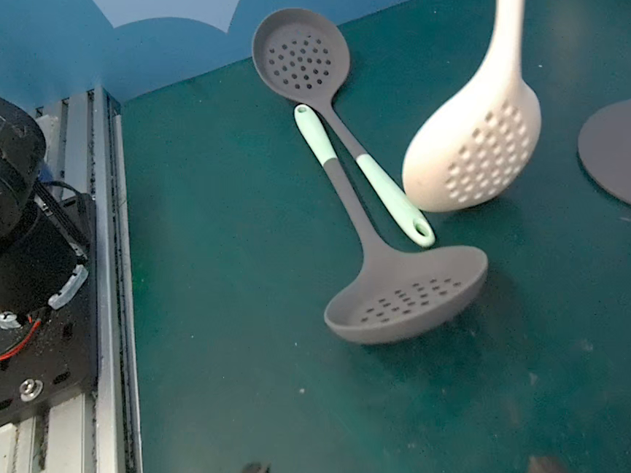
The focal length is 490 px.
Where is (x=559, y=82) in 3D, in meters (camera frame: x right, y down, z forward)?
(0.243, -0.143, 0.453)

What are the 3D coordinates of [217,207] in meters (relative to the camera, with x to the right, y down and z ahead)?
(-0.082, -0.026, 0.444)

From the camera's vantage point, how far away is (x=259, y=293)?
367 mm

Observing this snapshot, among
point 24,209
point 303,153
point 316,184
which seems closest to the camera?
point 24,209

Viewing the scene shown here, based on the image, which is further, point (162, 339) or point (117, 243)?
point (117, 243)

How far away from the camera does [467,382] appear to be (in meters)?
0.283

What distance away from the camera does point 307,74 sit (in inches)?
20.63

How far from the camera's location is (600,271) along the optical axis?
30.7cm

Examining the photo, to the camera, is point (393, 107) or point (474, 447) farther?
point (393, 107)

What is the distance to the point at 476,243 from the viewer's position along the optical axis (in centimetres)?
34.8

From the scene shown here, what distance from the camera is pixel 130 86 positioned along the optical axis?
0.651 m

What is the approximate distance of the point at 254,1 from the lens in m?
0.626

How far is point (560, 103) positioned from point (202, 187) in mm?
343

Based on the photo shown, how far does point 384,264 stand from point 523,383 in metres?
0.120

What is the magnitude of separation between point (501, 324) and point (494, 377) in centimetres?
3.4

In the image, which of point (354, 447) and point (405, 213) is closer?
point (354, 447)

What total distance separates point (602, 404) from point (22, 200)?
360 millimetres

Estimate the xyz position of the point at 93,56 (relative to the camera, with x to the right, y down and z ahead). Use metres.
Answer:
(-0.261, -0.203, 0.621)

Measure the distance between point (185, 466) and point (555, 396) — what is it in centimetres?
21.3

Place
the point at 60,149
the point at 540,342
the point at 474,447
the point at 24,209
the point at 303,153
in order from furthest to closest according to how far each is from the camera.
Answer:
the point at 60,149 > the point at 303,153 > the point at 24,209 > the point at 540,342 > the point at 474,447

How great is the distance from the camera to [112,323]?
377 mm

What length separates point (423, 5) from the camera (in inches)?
24.80

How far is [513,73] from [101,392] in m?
0.320
